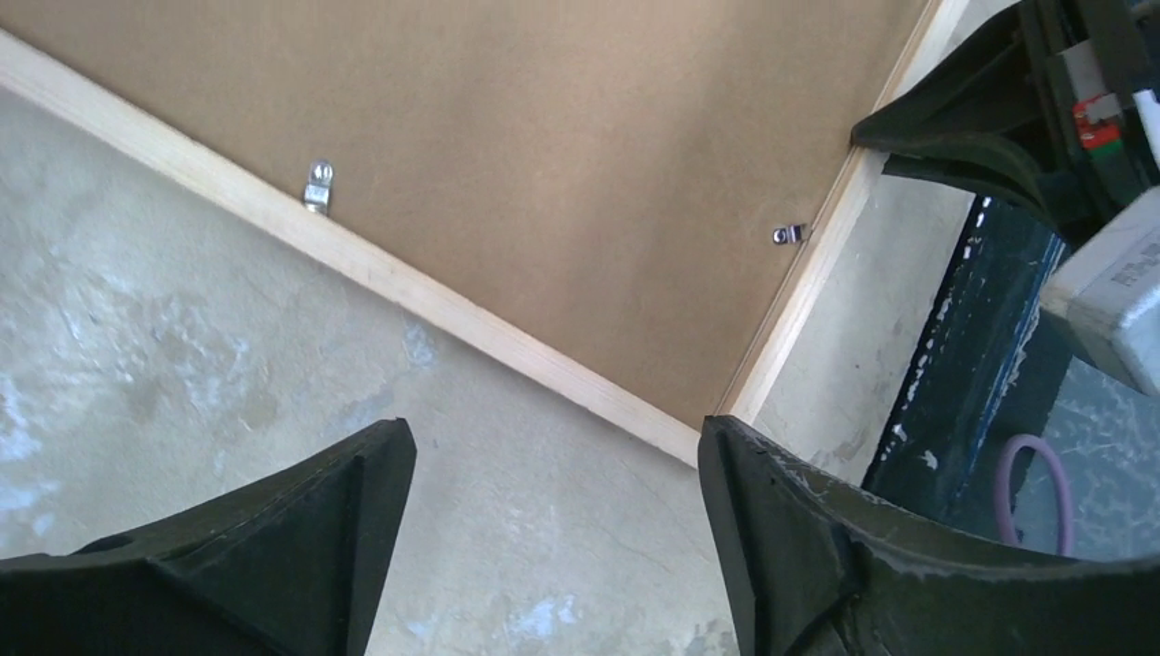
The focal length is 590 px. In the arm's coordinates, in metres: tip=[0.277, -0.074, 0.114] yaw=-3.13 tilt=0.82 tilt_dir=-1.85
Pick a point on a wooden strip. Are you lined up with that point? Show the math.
Wooden strip: pixel (37, 78)
Spot straight below the gripper: (494, 380)
Offset right in the image ≈ -0.148 m
Offset up in the image ≈ 0.103 m
Image right, in the arm's axes = (cos(yaw), sin(yaw)) = (cos(-3.13), sin(-3.13)) = (-1.000, -0.012)
Image up, in the arm's axes = (-sin(yaw), cos(yaw)) = (0.012, -1.000)
Move = offset right × image right + offset up × image up = -0.148 × (-1.000, -0.012) + 0.103 × (0.012, -1.000) = (0.149, -0.101) m
New position = tip + move = (0.277, -0.074) + (0.149, -0.101) = (0.426, -0.175) m
Distance to move = √(0.149² + (-0.101)²) = 0.180 m
Lined up (within 0.02 m)? 0.180 ≥ 0.02, so no
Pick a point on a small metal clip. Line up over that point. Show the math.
Small metal clip: pixel (316, 197)
Spot straight below the gripper: (494, 380)
Offset right in the image ≈ -0.066 m
Offset up in the image ≈ 0.071 m
Image right, in the arm's axes = (cos(yaw), sin(yaw)) = (cos(-3.13), sin(-3.13)) = (-1.000, -0.012)
Image up, in the arm's axes = (-sin(yaw), cos(yaw)) = (0.012, -1.000)
Move = offset right × image right + offset up × image up = -0.066 × (-1.000, -0.012) + 0.071 × (0.012, -1.000) = (0.067, -0.070) m
New position = tip + move = (0.277, -0.074) + (0.067, -0.070) = (0.344, -0.144) m
Distance to move = √(0.067² + (-0.070)²) = 0.097 m
Already lined up (within 0.02 m)? 0.097 ≥ 0.02, so no
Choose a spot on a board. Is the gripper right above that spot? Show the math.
Board: pixel (577, 146)
Spot straight below the gripper: (494, 380)
Offset right in the image ≈ 0.034 m
Offset up in the image ≈ 0.098 m
Image right, in the arm's axes = (cos(yaw), sin(yaw)) = (cos(-3.13), sin(-3.13)) = (-1.000, -0.012)
Image up, in the arm's axes = (-sin(yaw), cos(yaw)) = (0.012, -1.000)
Move = offset right × image right + offset up × image up = 0.034 × (-1.000, -0.012) + 0.098 × (0.012, -1.000) = (-0.033, -0.098) m
New position = tip + move = (0.277, -0.074) + (-0.033, -0.098) = (0.244, -0.172) m
Distance to move = √((-0.033)² + (-0.098)²) = 0.103 m
Lined up (within 0.02 m)? 0.103 ≥ 0.02, so no
